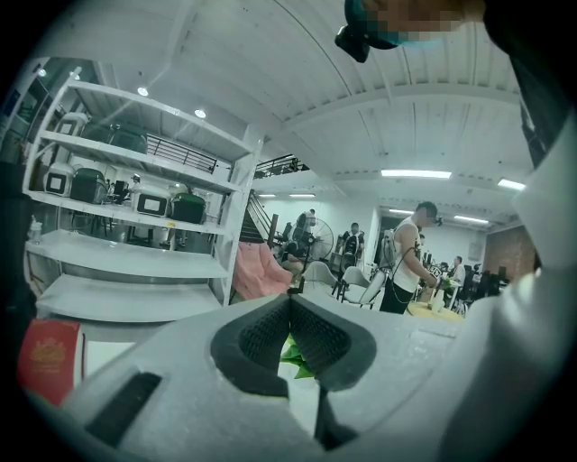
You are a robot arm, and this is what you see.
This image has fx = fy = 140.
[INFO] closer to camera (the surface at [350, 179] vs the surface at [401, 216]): The surface at [350, 179].
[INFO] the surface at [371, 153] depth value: 8ft.
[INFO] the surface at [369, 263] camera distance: 14ft.
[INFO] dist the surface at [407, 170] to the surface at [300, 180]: 11ft.
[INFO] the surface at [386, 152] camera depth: 7ft.
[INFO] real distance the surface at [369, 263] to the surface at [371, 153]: 12ft.
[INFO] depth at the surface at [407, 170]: 6ft.
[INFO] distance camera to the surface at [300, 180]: 15ft.
